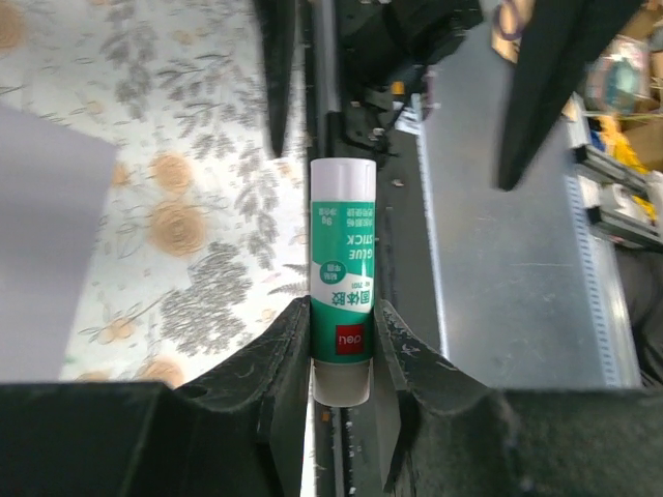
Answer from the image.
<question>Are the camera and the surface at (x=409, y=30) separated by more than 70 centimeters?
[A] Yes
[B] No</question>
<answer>[B] No</answer>
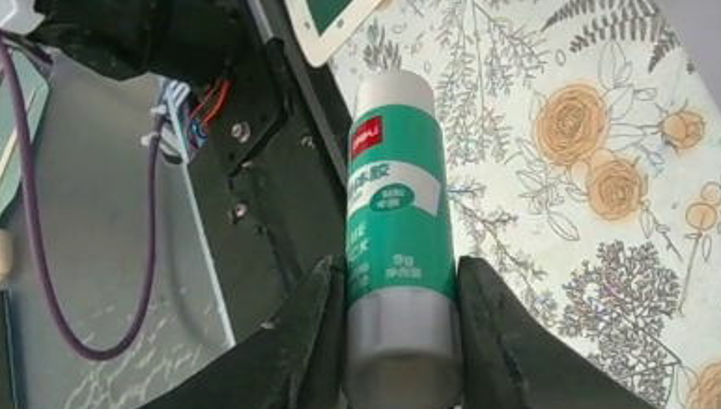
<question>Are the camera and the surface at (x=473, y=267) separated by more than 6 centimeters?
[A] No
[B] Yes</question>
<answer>[B] Yes</answer>
